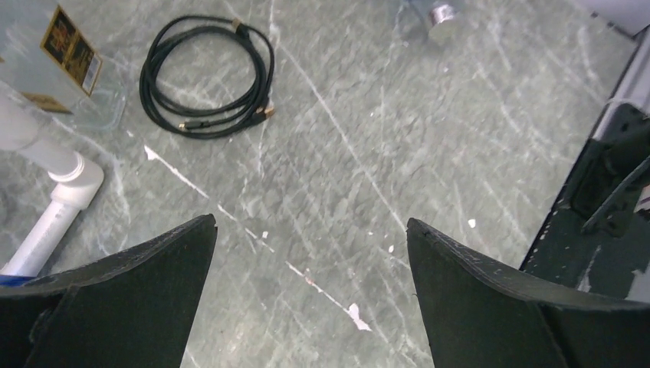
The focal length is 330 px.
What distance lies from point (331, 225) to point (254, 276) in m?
0.101

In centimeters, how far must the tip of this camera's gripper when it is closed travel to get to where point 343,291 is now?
23.0

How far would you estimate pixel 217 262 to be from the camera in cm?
35.3

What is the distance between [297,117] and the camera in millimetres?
416

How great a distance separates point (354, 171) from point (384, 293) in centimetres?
14.4

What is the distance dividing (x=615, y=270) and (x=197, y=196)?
1.640 ft

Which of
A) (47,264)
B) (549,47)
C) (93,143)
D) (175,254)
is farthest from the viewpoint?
(549,47)

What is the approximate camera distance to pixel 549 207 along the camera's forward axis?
1.354ft

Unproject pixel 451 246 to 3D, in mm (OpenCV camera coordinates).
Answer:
(41, 19, 106)

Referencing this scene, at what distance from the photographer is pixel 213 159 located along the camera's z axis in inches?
15.27

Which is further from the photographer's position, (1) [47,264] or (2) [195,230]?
(1) [47,264]

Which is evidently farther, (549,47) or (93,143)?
(549,47)

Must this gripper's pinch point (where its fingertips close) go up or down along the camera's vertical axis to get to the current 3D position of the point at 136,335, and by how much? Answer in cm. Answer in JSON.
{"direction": "down", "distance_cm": 2.2}

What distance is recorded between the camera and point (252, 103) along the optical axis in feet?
1.327

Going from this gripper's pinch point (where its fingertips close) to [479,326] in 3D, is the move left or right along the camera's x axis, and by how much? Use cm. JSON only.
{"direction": "right", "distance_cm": 4.4}

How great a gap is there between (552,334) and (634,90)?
2.053ft

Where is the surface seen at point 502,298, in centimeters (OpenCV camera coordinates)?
(3.8, 2.4, 7.0)

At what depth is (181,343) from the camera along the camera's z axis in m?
0.116

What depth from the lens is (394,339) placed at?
1.139 ft

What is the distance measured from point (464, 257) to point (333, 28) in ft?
1.449

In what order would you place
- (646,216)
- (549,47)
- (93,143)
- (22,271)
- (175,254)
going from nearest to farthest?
(175,254), (22,271), (93,143), (646,216), (549,47)

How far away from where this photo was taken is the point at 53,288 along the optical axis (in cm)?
6.7

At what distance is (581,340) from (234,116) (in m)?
0.392

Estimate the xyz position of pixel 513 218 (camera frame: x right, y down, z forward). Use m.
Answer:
(0.233, 0.039, 0.403)

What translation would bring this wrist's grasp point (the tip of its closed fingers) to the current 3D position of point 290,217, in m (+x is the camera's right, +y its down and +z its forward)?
(-0.032, 0.018, 0.227)

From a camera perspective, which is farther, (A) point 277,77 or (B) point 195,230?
(A) point 277,77

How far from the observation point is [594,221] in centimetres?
40.1
